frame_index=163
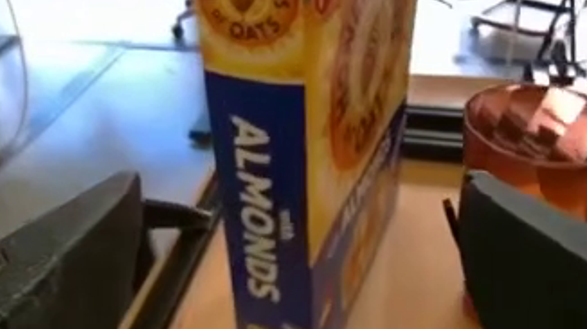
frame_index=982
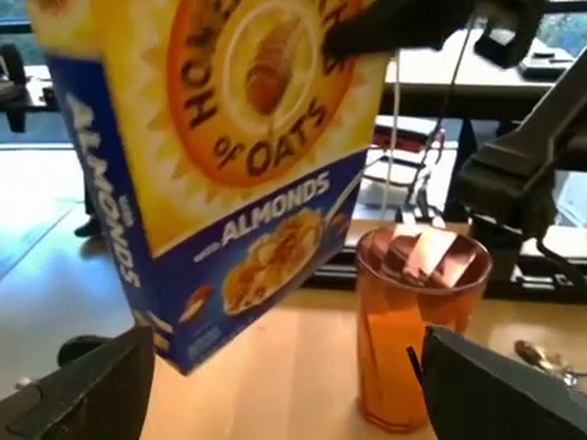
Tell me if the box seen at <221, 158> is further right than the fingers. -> No
